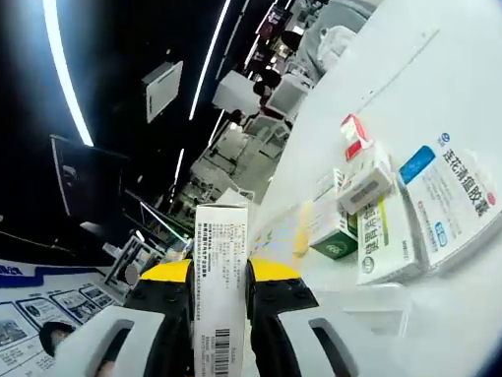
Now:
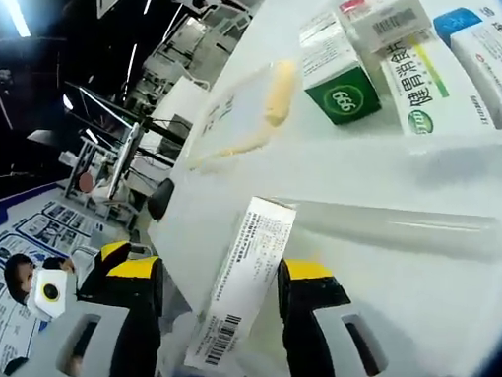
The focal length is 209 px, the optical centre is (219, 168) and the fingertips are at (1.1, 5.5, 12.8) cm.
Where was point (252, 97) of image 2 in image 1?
[284, 234]
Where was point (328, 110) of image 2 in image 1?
[325, 254]
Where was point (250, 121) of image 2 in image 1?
[282, 254]
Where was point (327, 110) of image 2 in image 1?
[325, 254]
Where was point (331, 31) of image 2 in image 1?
[330, 196]
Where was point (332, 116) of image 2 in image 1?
[329, 256]
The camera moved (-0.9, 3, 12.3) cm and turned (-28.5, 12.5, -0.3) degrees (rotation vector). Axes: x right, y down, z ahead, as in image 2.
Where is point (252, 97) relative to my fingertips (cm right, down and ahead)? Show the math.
Same point in image 1: (284, 234)
Lens distortion: too large to triangulate
Estimated depth ~ 29.7 cm
Right of the camera ~ 4.9 cm
Down from the camera ~ -10.5 cm
Offset = (right, down, depth) - fingertips = (4.9, -10.5, 29.7) - (1.1, 5.5, 12.8) = (3.8, -16.0, 16.9) cm
Between the fingers? no
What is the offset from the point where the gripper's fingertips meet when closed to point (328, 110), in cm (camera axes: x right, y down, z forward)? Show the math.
Same point in image 1: (325, 254)
Lens distortion: too large to triangulate
Estimated depth ~ 14.7 cm
Right of the camera ~ 8.7 cm
Down from the camera ~ -4.6 cm
Offset = (right, down, depth) - fingertips = (8.7, -4.6, 14.7) - (1.1, 5.5, 12.8) = (7.6, -10.1, 1.9) cm
Between the fingers? no
